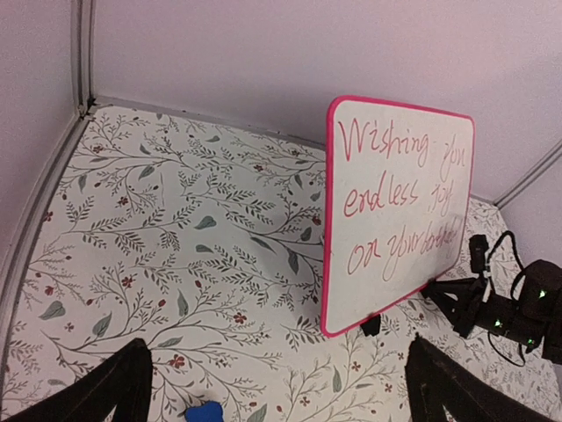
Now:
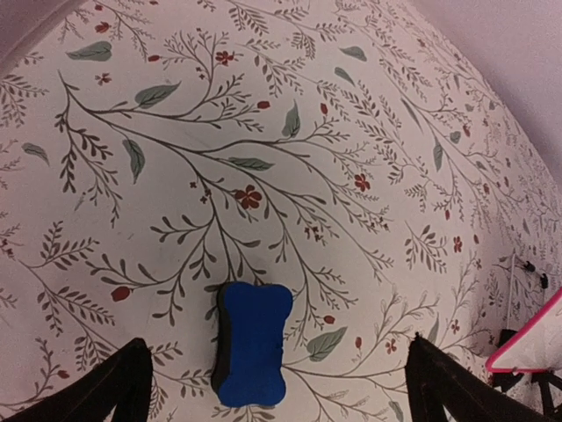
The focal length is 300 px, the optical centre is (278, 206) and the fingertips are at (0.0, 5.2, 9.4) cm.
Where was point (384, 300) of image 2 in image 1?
[285, 378]
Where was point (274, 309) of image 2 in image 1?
[213, 414]
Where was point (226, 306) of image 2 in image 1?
out of view
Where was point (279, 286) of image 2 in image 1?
[211, 402]
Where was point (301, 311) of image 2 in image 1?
[234, 406]
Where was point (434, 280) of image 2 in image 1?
[320, 348]
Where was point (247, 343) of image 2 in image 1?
out of view
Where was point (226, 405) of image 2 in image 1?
out of view
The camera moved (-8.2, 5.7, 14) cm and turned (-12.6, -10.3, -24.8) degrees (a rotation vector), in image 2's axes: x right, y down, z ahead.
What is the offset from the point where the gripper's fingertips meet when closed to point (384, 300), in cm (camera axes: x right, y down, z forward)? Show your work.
Match in image 1: (285, 378)
Lens distortion: too large to triangulate
Depth by eye ≈ 20.5 cm
Right of the camera ≈ 7.8 cm
Down from the camera ≈ 6.9 cm
From the fingertips = (right, down, depth) − fingertips = (7.8, 6.9, 20.5) − (0.0, 5.2, 9.4) = (7.8, 1.7, 11.1) cm
Between the fingers? no
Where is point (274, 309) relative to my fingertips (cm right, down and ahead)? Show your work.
Match in image 1: (213, 414)
Lens distortion: too large to triangulate
Depth by eye ≈ 15.3 cm
Right of the camera = (x − centre x) × depth / focal length = (274 − 278) × 15.3 / 300 = -0.2 cm
Down from the camera = (y − centre y) × depth / focal length = (309 − 206) × 15.3 / 300 = 5.3 cm
From the fingertips = (right, down, depth) − fingertips = (-0.2, 5.3, 15.3) − (0.0, 5.2, 9.4) = (-0.2, 0.1, 5.9) cm
Between the fingers? no
